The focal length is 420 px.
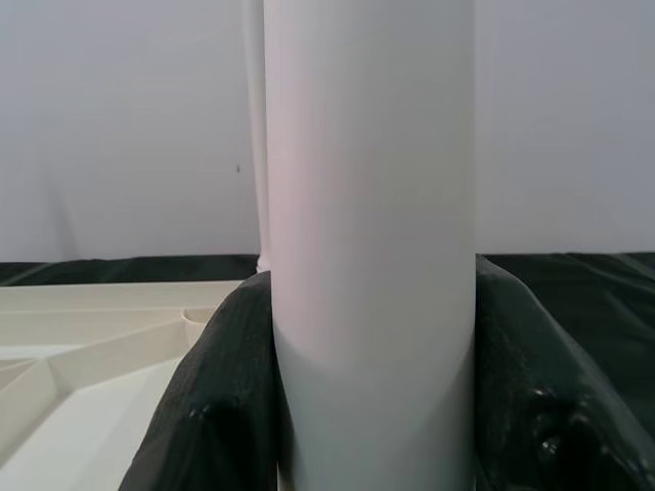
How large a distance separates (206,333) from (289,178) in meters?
0.03

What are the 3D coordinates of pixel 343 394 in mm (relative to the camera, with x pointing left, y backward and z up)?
(-2, -61, -23)

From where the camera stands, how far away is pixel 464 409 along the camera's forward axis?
66 millimetres

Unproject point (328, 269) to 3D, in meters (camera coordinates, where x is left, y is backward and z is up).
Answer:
(0.000, -0.060, -0.004)

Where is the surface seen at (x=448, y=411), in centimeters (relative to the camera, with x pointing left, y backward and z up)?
(-1.9, -6.4, -2.7)

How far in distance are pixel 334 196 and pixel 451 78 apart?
0.082ft

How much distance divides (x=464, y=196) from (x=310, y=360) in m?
0.04

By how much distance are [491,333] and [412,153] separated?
0.100 ft

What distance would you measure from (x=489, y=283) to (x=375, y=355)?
2.5 cm

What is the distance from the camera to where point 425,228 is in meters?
0.06

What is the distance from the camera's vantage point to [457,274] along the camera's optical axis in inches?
2.47

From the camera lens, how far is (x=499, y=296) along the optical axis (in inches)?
2.66

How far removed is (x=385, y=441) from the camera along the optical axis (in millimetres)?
62

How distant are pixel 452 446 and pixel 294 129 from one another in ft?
0.18

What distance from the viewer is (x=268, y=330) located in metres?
0.07

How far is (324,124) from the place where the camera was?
0.196 feet

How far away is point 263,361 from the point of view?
63 mm

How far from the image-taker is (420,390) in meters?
0.06
